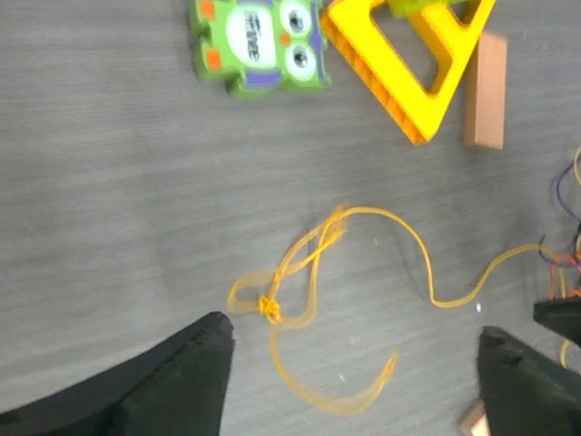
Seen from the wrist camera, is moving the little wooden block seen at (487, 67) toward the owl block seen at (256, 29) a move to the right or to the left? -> left
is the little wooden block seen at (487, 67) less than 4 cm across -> Yes.
